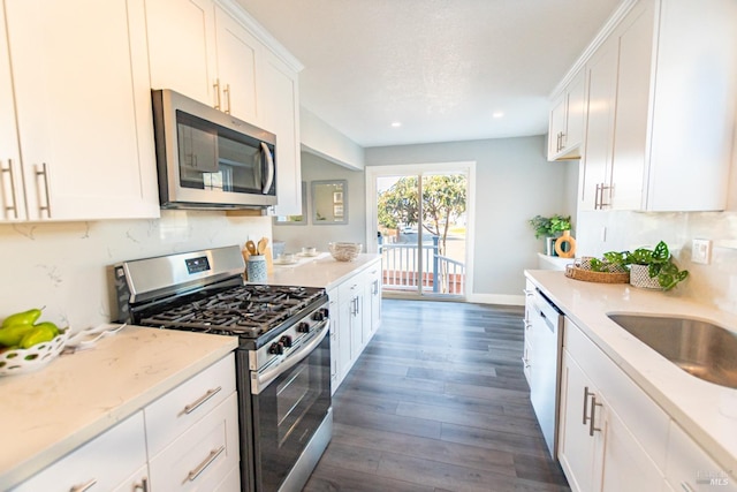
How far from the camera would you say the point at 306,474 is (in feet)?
5.46

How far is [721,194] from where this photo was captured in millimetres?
1473

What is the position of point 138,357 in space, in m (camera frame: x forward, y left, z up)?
(1.06, 0.75, -0.36)

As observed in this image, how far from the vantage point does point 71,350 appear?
1.11m

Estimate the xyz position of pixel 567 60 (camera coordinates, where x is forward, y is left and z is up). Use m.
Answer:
(2.33, -1.42, 1.33)

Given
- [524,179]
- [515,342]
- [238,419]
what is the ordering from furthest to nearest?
[524,179], [515,342], [238,419]

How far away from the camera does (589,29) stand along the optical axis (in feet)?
6.36

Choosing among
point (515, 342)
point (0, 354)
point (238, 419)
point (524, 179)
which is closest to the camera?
point (0, 354)

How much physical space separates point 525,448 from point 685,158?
1723 mm

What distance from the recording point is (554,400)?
1731mm

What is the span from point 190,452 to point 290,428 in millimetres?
558

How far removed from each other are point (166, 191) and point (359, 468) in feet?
5.57

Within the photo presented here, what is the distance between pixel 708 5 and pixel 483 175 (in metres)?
3.40

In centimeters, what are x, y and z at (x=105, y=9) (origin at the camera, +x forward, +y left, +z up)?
(111, 90, 81)

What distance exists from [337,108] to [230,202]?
2.11 metres

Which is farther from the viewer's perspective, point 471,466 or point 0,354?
point 471,466

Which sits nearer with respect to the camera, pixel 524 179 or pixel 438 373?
pixel 438 373

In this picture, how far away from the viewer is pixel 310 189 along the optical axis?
539 cm

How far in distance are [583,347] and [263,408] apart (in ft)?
4.47

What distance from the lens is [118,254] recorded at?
144 centimetres

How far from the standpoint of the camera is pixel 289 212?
93.0 inches

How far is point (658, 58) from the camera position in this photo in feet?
4.77

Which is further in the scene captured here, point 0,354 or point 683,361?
point 683,361
